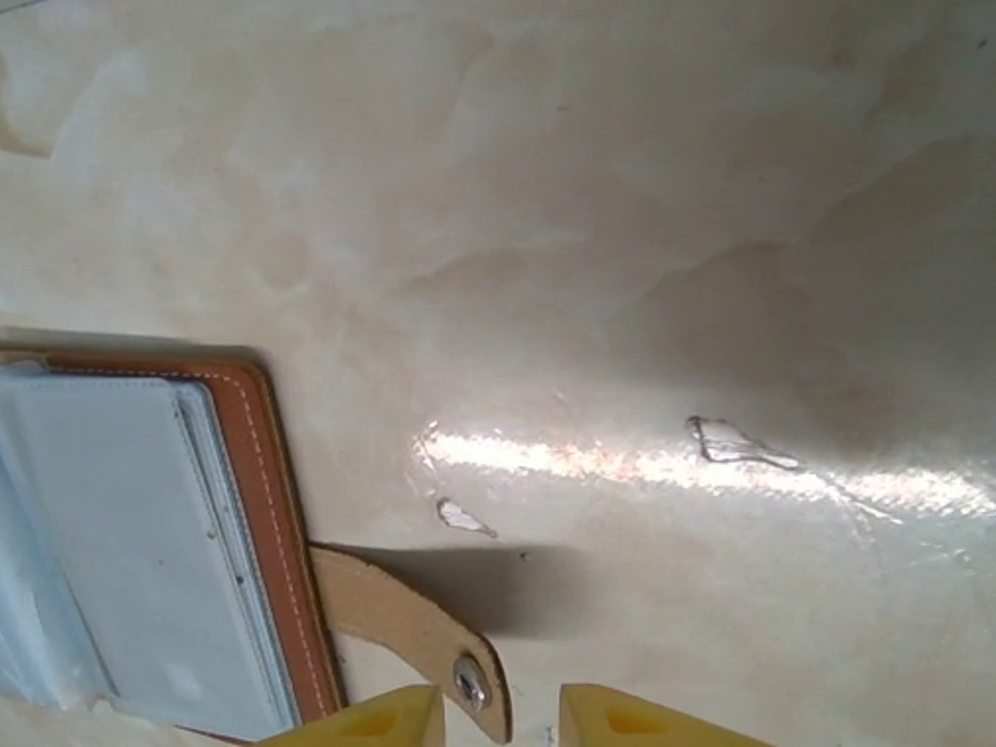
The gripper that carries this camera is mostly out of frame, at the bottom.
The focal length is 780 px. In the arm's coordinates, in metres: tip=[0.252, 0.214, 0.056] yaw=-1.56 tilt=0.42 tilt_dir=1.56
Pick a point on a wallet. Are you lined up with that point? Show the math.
Wallet: at (87, 532)
Going straight down, the gripper lands at: (616, 523)
Offset right in the image ≈ -0.116 m
Offset up in the image ≈ -0.023 m
Image right, in the arm's axes = (cos(yaw), sin(yaw)) = (cos(-1.56), sin(-1.56)) = (0.011, -1.000)
Image up, in the arm's axes = (-sin(yaw), cos(yaw)) = (1.000, 0.011)
Move = offset right * image right + offset up * image up = -0.116 * (0.011, -1.000) + (-0.023) * (1.000, 0.011) = (-0.024, 0.116) m
Target = tip + move = (0.252, 0.214) + (-0.024, 0.116) = (0.228, 0.330) m
Length of the move = sqrt((-0.024)^2 + 0.116^2) = 0.118 m
Lined up (within 0.02 m)? 0.118 >= 0.02, so no
